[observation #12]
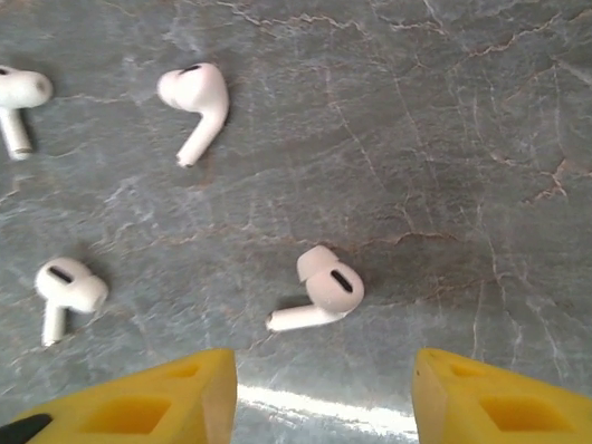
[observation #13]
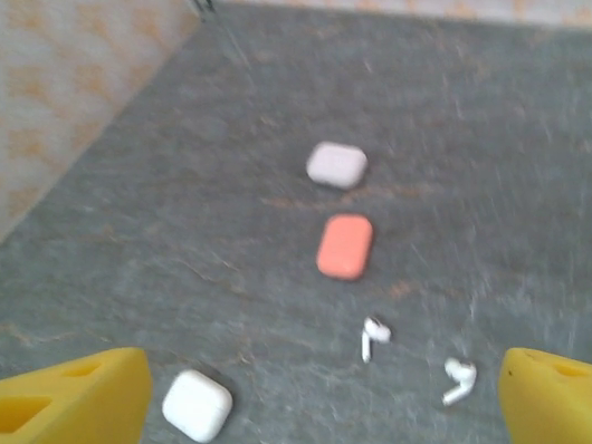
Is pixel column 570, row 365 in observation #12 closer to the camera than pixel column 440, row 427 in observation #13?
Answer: Yes.
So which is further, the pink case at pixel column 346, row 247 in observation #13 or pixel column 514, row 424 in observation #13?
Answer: pink case at pixel column 346, row 247 in observation #13
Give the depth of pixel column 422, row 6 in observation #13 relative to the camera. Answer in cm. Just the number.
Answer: 55.5
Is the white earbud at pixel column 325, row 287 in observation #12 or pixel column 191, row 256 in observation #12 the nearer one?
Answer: white earbud at pixel column 325, row 287 in observation #12
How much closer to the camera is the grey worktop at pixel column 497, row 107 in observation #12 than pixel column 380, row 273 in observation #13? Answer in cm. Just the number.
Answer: 26.1
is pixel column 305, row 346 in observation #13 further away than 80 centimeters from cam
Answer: No.
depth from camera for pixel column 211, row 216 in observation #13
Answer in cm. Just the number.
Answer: 49.9
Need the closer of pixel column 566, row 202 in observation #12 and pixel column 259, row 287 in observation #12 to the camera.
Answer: pixel column 566, row 202 in observation #12
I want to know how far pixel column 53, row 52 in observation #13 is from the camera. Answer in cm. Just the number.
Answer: 68.3
